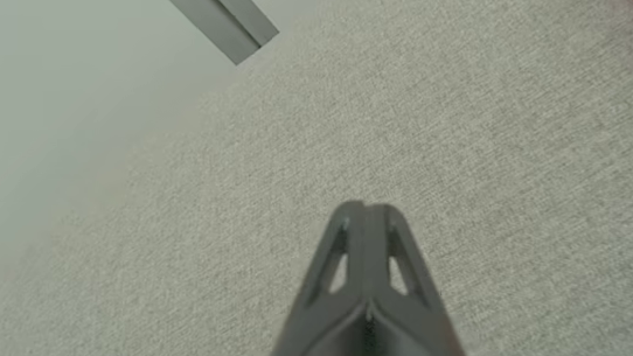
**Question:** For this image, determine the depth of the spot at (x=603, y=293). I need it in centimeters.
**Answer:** 15.5 cm

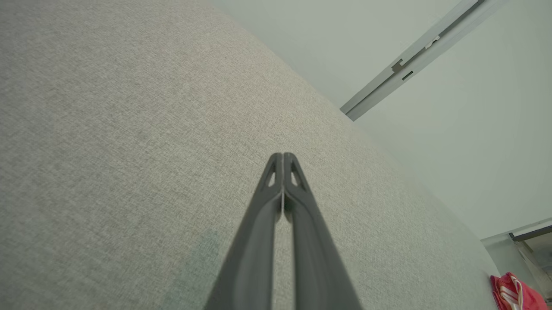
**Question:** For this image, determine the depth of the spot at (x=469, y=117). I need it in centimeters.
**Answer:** 66.2 cm

